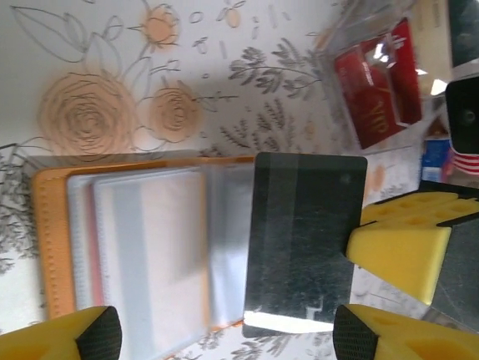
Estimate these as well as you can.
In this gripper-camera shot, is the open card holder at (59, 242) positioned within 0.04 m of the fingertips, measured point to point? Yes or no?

no

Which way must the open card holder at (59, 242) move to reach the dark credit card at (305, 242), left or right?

right

